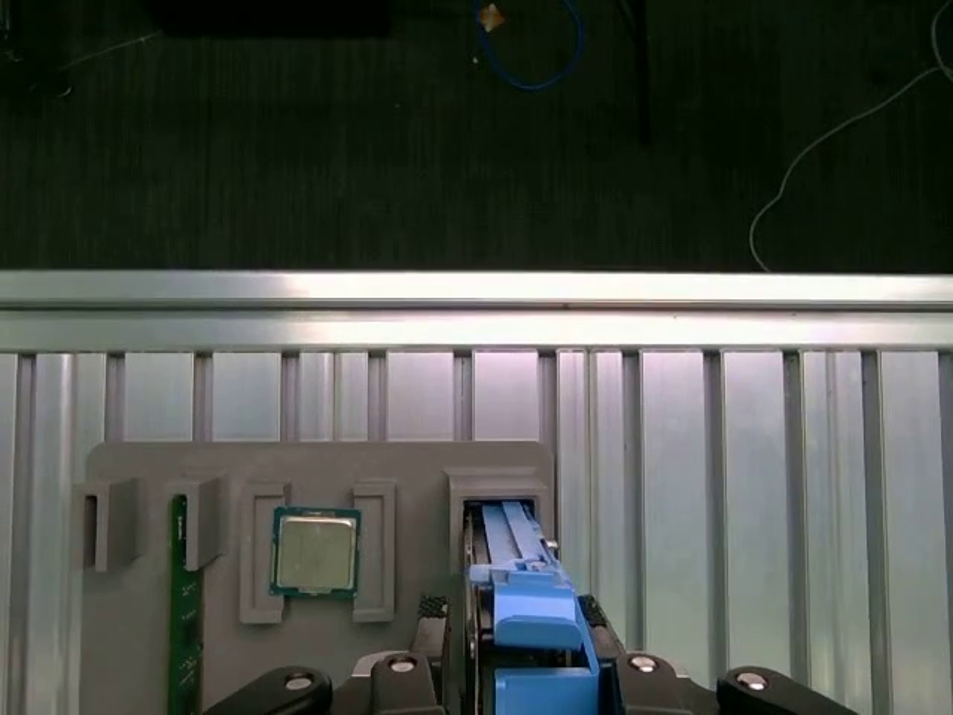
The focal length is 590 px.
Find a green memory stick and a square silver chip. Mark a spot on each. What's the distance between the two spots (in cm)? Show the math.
Green memory stick: pixel (182, 626), depth ≈ 24.0 cm
Square silver chip: pixel (314, 548), depth ≈ 24.8 cm
Difference in the image plane ≈ 6.1 cm
Depth difference = 24.8 − 24.0 = 0.8 cm
Distance = √(difference in the image plane² + depth difference²) = √(6.1² + 0.8²) = 6.2 cm
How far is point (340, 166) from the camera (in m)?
1.078
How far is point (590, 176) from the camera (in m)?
1.104
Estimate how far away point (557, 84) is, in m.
1.109
